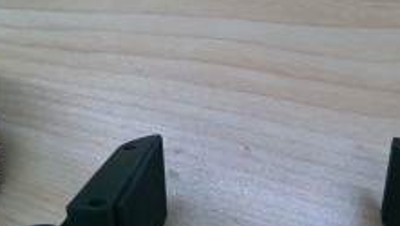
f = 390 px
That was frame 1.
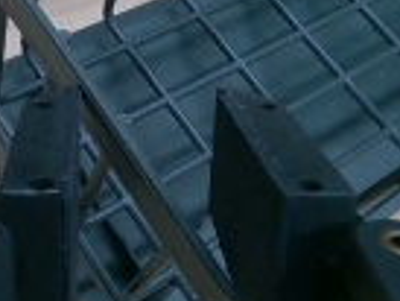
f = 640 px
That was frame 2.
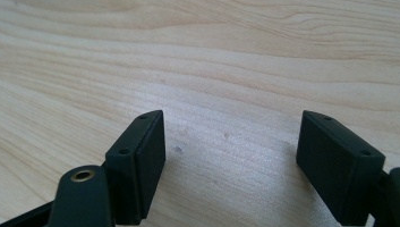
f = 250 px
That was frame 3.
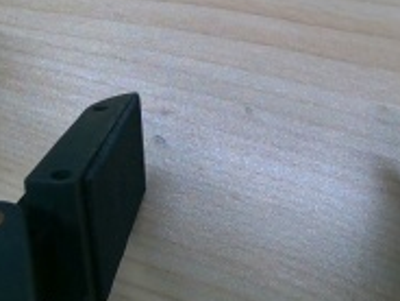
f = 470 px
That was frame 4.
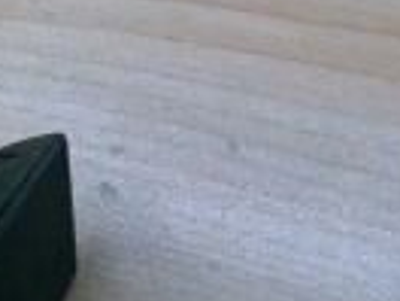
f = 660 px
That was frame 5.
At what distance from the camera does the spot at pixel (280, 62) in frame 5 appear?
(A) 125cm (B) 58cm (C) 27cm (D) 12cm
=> D
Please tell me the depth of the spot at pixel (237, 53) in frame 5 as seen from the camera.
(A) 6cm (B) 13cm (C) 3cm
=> B
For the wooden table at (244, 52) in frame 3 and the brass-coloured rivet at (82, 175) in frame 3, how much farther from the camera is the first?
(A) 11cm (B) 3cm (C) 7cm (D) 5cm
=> C
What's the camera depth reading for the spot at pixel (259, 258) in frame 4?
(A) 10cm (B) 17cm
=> A
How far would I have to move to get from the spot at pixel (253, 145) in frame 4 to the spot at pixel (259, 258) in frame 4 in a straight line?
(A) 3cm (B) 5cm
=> A
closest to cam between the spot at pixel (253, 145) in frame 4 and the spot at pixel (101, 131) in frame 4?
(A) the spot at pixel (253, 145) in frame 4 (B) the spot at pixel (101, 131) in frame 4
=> B
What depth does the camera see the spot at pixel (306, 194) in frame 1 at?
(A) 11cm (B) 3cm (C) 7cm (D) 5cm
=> A
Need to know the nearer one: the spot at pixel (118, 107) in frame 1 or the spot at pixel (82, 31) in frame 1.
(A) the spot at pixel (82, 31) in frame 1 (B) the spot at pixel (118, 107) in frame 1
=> B
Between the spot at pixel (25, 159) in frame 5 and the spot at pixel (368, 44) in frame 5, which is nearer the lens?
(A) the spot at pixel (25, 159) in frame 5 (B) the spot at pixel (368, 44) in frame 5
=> A
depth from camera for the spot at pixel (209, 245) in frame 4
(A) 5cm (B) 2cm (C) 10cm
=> C
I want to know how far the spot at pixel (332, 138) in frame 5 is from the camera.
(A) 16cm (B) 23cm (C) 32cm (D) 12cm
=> D
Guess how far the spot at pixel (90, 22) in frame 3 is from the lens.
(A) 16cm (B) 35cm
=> A
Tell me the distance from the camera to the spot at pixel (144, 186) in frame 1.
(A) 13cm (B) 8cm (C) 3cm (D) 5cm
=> B
